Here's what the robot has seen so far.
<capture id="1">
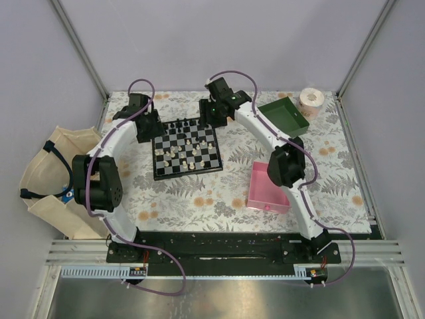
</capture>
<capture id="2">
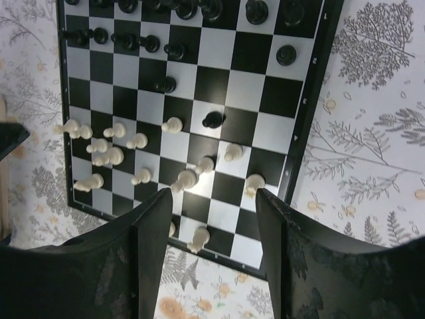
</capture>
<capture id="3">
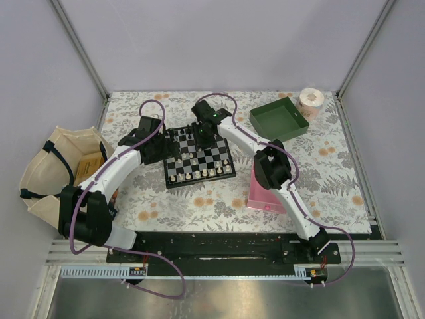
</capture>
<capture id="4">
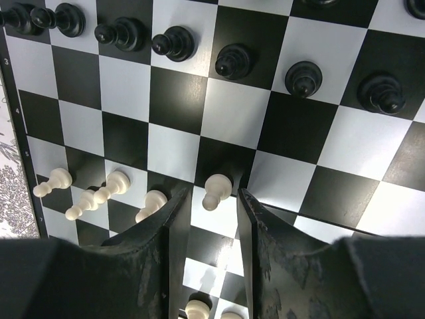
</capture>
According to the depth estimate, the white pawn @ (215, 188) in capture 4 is 144 mm from the camera.
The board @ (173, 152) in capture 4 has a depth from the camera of 154 mm.
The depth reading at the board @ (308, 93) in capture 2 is 213 mm.
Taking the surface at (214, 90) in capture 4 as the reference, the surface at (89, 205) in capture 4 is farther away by 51 mm.
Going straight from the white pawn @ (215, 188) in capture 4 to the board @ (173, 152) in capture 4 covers 34 mm.
